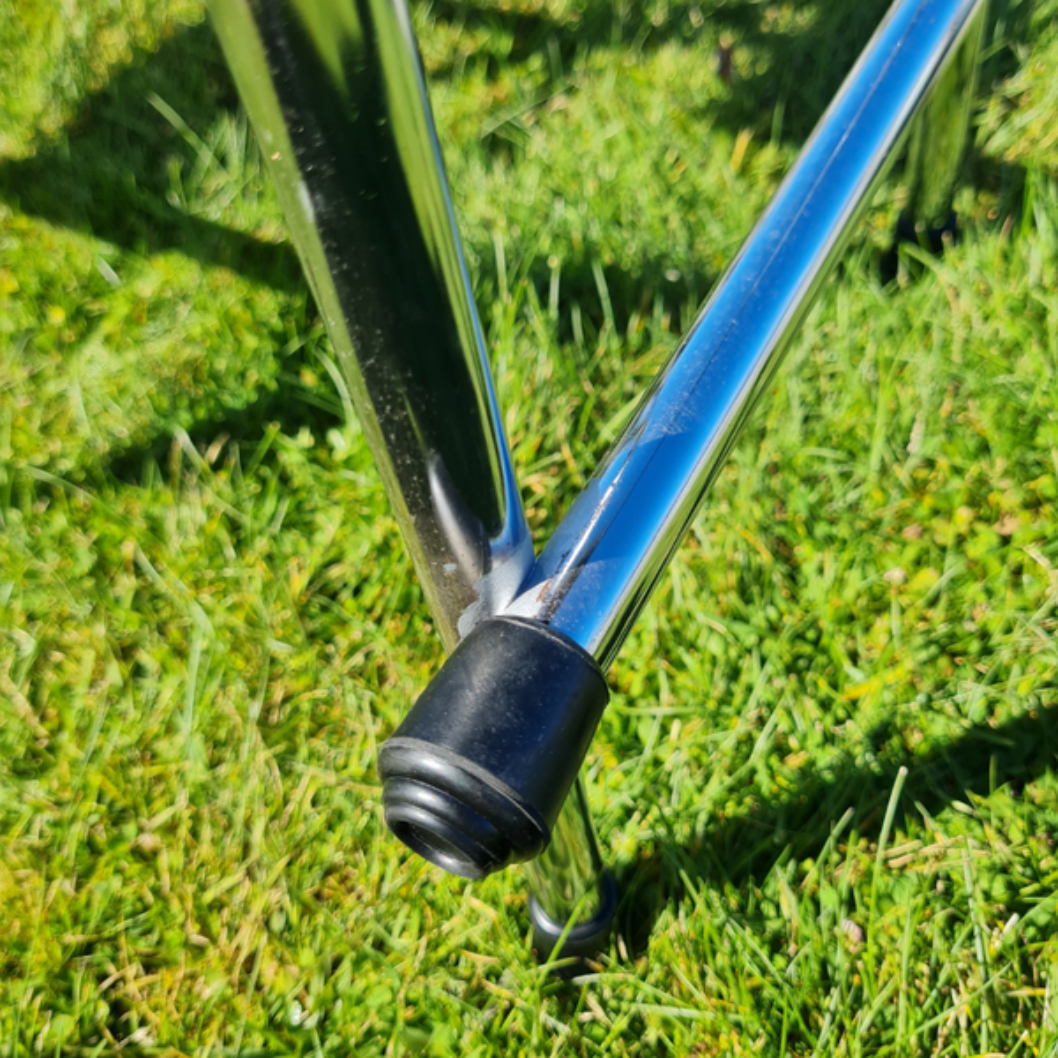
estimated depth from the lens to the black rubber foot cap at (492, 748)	20.6 cm
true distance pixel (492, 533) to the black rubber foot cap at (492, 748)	4.0 cm
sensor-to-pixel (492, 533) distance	23.2 cm
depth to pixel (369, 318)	20.8 cm
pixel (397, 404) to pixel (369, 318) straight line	1.5 cm
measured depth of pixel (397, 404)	21.7 cm
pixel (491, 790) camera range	20.4 cm
